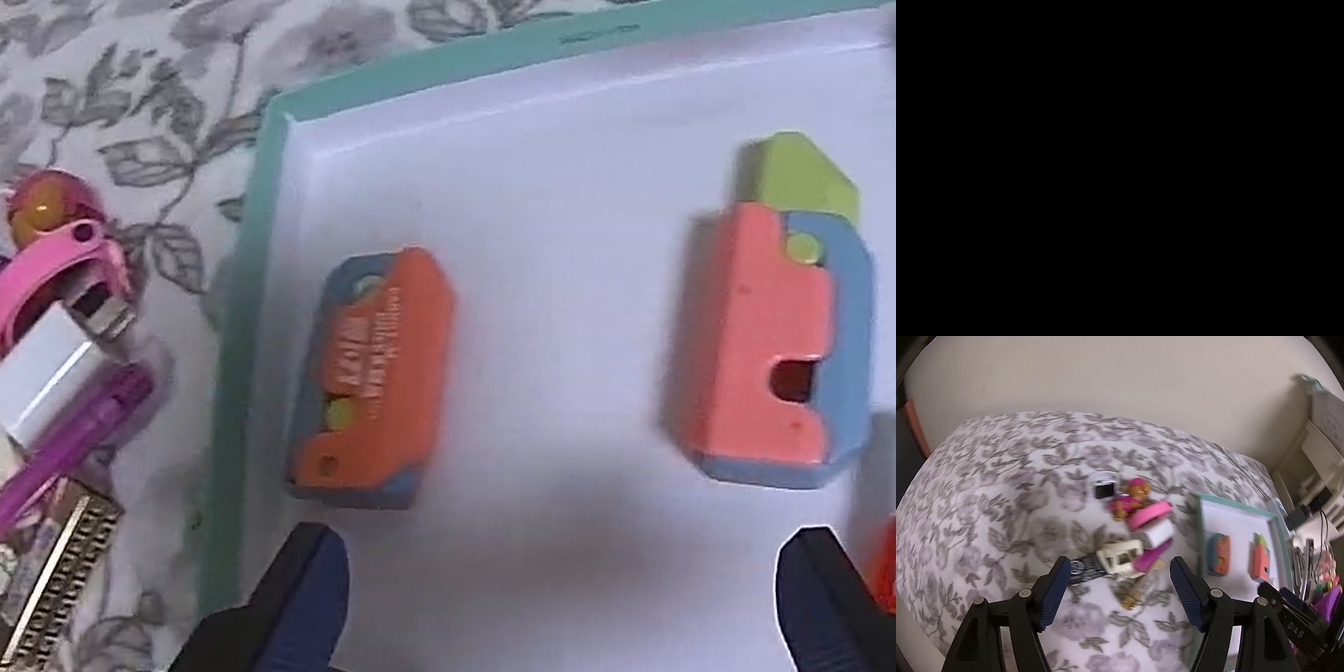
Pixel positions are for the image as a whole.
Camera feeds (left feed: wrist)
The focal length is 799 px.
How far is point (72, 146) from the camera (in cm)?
31.4
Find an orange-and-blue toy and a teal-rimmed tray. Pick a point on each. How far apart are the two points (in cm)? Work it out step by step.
Orange-and-blue toy: pixel (378, 380), depth ≈ 19.6 cm
Teal-rimmed tray: pixel (233, 397), depth ≈ 20.3 cm
Offset in the image plane ≈ 4.3 cm
Depth offset = 20.3 - 19.6 = 0.7 cm
Straight-line distance = √(offset in the image plane² + depth offset²) = √(4.3² + 0.7²) = 4.4 cm
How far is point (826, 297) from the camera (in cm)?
18.2
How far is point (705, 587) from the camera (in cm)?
17.5
